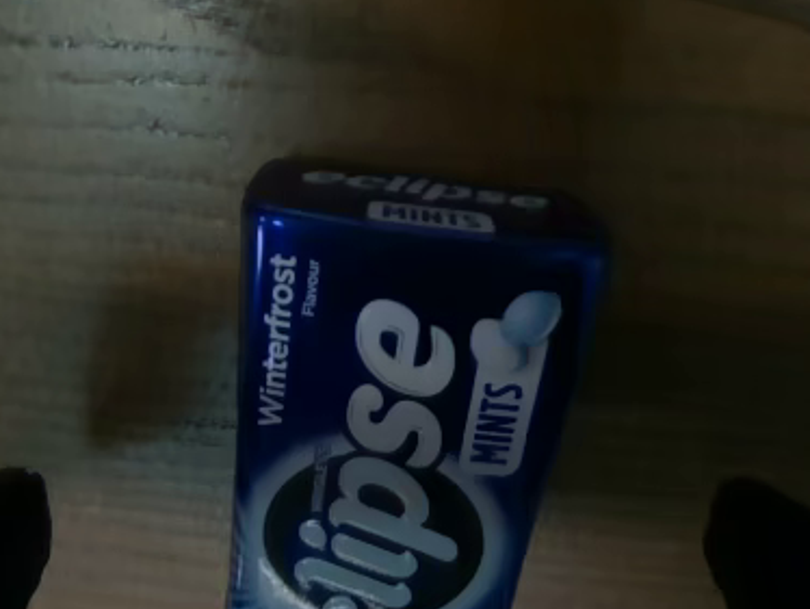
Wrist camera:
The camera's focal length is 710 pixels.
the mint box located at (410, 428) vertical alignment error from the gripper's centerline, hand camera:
Up by 2.0 cm.
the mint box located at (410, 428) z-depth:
7.9 cm.
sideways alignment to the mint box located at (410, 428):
Right by 0.3 cm.
